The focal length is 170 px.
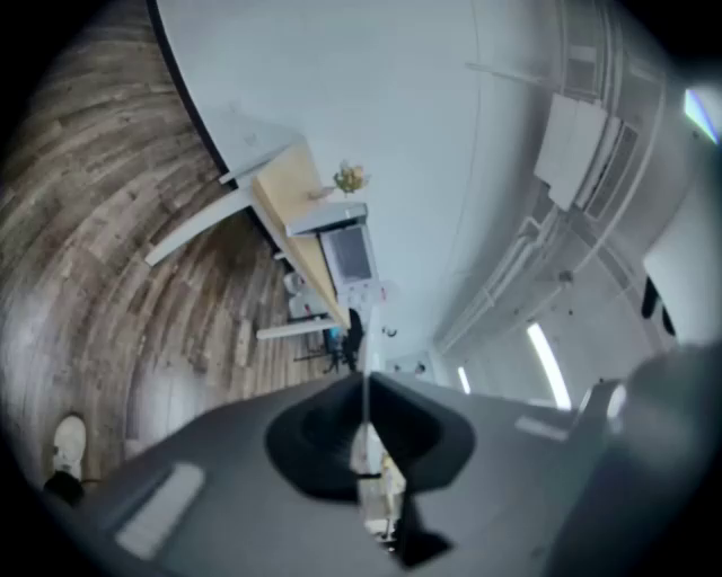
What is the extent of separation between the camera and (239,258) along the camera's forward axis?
1.161 metres

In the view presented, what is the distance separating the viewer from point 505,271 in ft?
6.999

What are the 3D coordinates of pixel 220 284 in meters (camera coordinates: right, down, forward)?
(-0.960, -0.022, 0.932)

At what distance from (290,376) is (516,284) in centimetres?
401.9

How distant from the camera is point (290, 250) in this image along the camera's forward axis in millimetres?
565

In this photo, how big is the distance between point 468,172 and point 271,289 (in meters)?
2.263

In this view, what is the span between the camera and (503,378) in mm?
3225

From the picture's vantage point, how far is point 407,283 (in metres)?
2.671

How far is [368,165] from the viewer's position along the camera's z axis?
1.210m

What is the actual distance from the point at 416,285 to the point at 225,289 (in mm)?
2552

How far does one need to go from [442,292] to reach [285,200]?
3131mm

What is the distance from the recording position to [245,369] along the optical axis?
968 mm

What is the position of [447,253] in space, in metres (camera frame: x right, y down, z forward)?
(1.169, -0.497, 2.256)

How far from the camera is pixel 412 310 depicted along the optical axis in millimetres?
3480

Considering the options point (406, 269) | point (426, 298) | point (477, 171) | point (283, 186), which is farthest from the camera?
point (426, 298)

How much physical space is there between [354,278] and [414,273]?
1770mm

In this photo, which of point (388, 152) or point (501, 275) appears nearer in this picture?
point (388, 152)

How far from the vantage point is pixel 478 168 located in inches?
51.23

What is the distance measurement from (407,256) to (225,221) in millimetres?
1996

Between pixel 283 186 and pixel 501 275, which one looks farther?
pixel 501 275

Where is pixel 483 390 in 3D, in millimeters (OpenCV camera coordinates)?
(3531, 3075, 4016)

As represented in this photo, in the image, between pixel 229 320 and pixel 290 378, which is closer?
pixel 229 320

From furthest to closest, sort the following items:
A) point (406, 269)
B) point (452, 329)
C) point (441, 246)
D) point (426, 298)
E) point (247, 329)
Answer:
point (452, 329) → point (426, 298) → point (406, 269) → point (441, 246) → point (247, 329)
